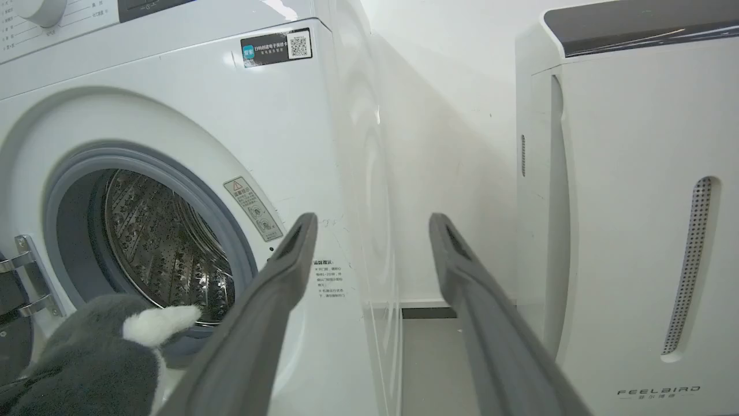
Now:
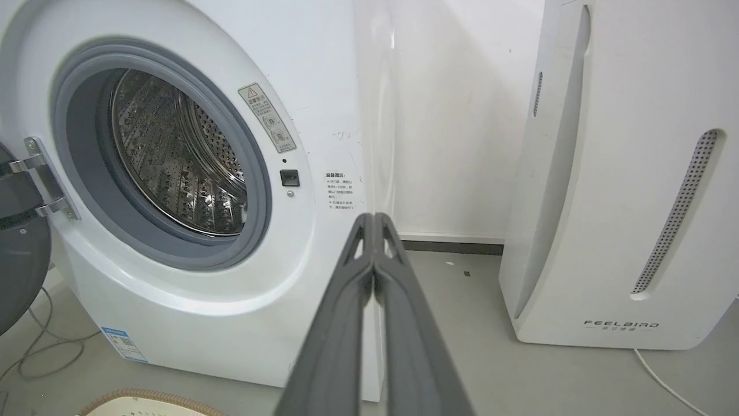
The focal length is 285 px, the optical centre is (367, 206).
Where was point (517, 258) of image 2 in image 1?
[532, 318]
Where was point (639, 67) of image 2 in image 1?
[619, 126]
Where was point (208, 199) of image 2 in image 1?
[202, 280]
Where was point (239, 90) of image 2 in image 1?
[224, 184]
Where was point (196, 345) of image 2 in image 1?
out of view
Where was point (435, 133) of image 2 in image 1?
[428, 196]
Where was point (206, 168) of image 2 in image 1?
[202, 247]
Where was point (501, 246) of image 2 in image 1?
[514, 307]
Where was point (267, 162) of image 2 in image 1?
[253, 251]
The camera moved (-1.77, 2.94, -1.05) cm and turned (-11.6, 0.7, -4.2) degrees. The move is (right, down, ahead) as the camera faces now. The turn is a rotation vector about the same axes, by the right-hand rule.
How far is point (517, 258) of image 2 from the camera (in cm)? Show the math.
In image 1: (532, 318)
Lens distortion: small
Without the rotation = (532, 318) rotated by (11.6, -0.7, 4.2) degrees = (512, 266)
Shift in y = 266 - 258 = 8 px, too small to triangulate
Depth ≈ 65.0 cm
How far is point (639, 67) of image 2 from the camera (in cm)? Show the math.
In image 1: (619, 126)
Lens distortion: too large to triangulate
Depth ≈ 36.0 cm
